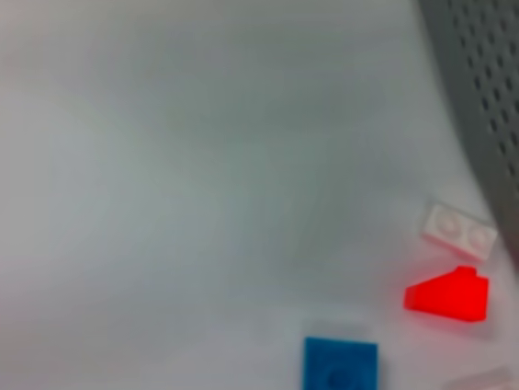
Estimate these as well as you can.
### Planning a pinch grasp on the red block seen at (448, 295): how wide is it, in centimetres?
About 2.0 centimetres.

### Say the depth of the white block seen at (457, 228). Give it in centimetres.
About 27.8 centimetres.

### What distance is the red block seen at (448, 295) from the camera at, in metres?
About 0.259 metres.

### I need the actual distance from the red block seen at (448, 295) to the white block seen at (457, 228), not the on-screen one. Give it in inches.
About 1.4 inches.

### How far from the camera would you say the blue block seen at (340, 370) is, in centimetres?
About 25.6 centimetres.

